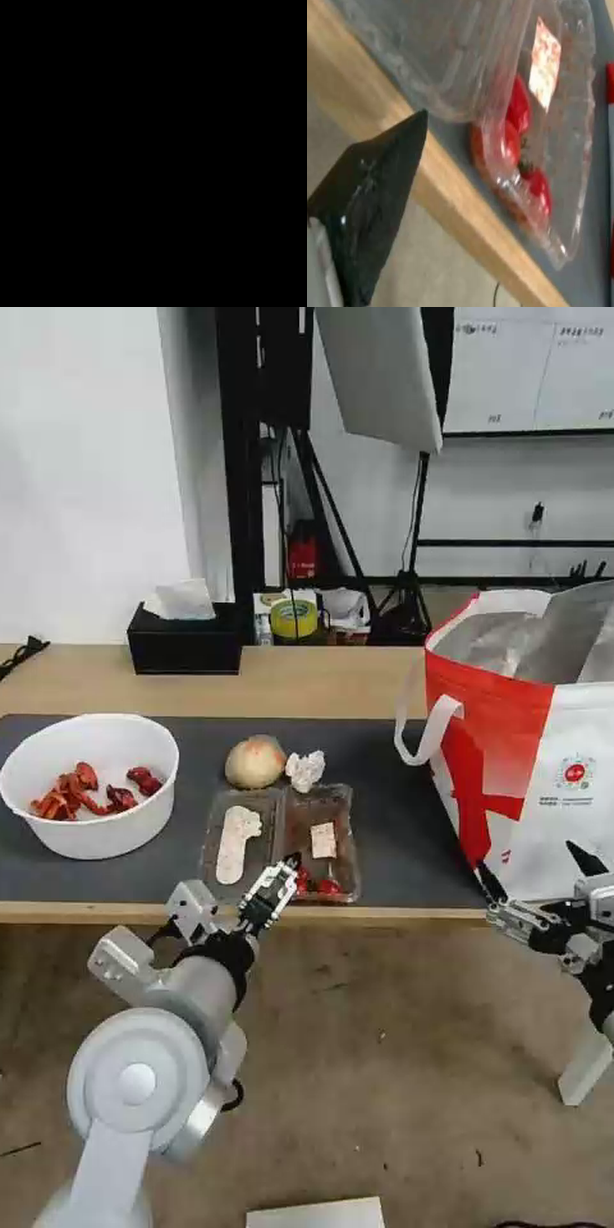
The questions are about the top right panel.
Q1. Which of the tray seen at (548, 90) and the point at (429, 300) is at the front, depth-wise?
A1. The tray seen at (548, 90).

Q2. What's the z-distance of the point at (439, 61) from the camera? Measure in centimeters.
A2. 15.9 cm.

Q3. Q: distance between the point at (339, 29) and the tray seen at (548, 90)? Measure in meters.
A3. 0.140 m.

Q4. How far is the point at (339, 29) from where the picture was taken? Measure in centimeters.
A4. 12.3 cm.

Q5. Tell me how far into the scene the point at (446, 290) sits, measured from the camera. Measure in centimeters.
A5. 109.4 cm.

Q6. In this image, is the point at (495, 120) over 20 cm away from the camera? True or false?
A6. False.

